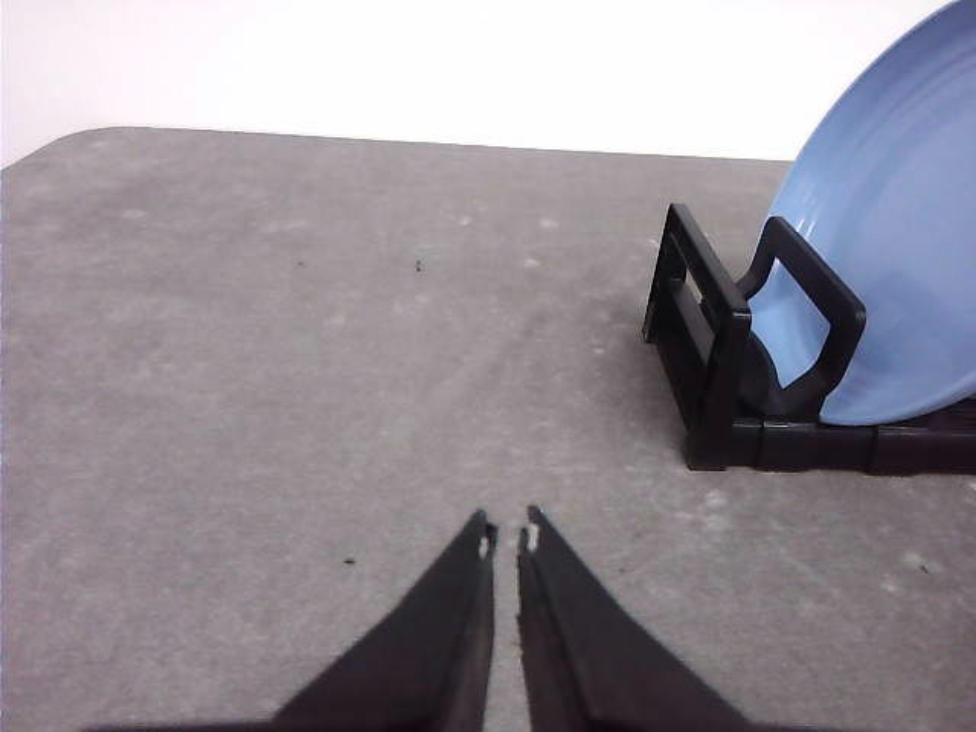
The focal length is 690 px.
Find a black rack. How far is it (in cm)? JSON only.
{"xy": [743, 420], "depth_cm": 30.7}
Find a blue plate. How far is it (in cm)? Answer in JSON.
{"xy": [879, 189], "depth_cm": 36.0}
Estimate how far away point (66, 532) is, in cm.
25.8
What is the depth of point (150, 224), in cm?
49.4
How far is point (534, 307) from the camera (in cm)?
42.7
